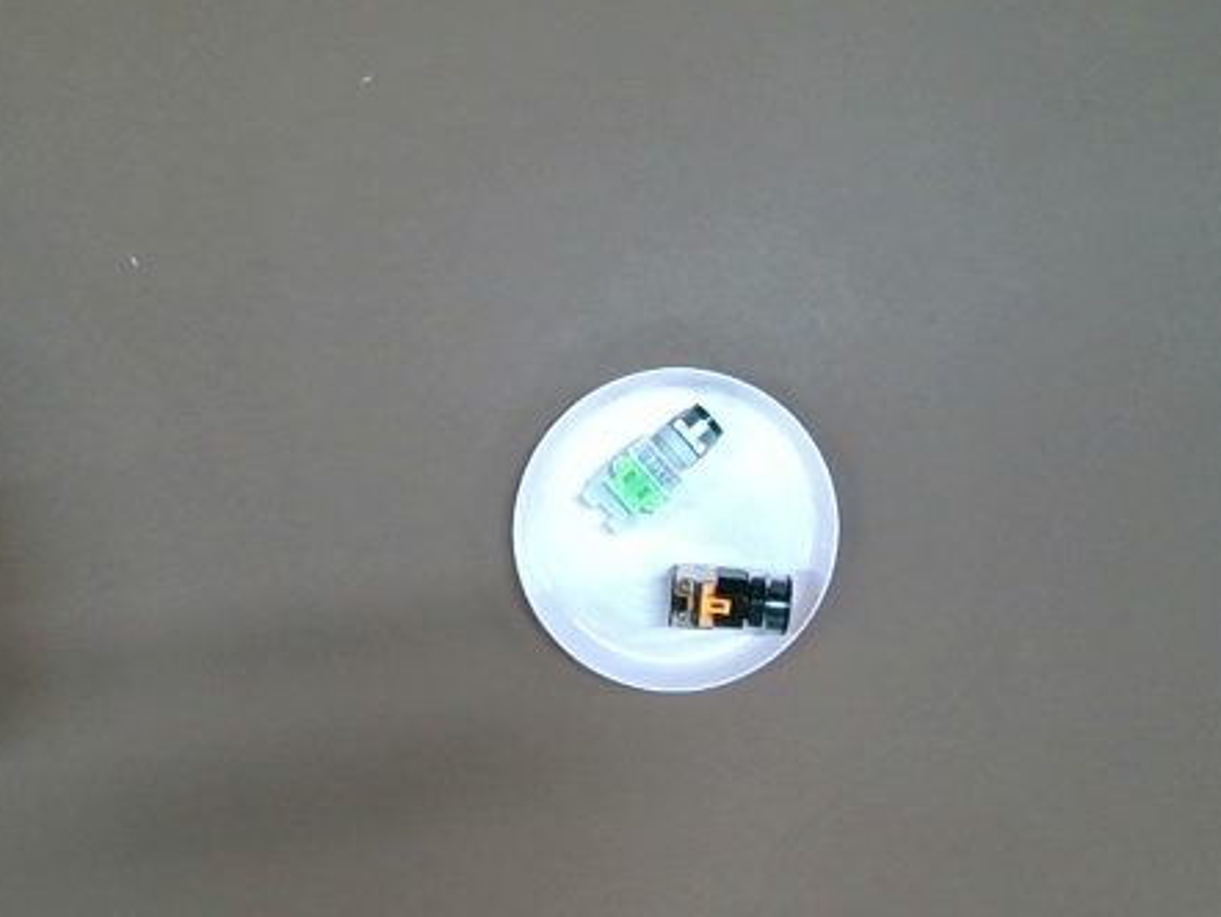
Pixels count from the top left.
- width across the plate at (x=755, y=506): 185 mm
